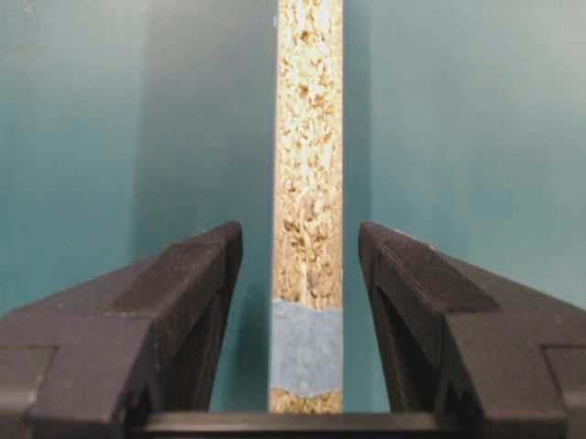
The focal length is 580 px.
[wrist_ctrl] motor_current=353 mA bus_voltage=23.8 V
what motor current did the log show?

353 mA

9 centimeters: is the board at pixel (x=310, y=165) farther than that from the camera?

No.

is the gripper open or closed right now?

It's open, with a gap on both sides of the strip between the fingers.

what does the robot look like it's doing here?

lining up with a long strip, maybe to grip it

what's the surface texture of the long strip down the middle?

speckled tan flakes, like chipboard

